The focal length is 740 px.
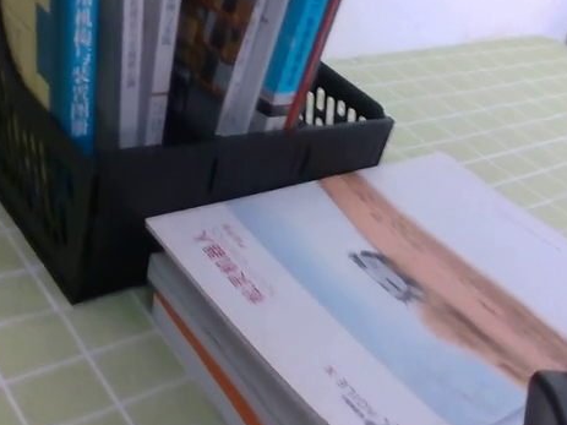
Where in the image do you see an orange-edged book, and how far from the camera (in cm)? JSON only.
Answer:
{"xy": [228, 391], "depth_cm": 41.5}

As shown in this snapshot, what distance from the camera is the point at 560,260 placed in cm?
52.4

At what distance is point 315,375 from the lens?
38.1 centimetres

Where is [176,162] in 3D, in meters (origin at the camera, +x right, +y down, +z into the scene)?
(-0.063, -0.030, 0.441)

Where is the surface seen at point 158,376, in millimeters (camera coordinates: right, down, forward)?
(-73, 96, 434)

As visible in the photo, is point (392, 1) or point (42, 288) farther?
point (392, 1)

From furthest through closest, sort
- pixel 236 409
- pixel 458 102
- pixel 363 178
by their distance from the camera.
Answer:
pixel 458 102 → pixel 363 178 → pixel 236 409

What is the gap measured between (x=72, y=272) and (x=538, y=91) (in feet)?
2.350

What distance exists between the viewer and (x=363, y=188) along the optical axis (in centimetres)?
53.9

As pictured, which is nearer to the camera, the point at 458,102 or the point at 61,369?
the point at 61,369

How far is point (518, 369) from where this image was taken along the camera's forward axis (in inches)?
16.35

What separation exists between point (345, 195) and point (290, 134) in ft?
0.214

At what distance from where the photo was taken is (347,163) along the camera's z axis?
548 millimetres

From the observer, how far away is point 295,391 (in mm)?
373

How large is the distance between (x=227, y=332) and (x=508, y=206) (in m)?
0.267

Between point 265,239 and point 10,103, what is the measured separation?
0.595ft

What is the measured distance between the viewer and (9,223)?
0.510 m

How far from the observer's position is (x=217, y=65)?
0.465 m
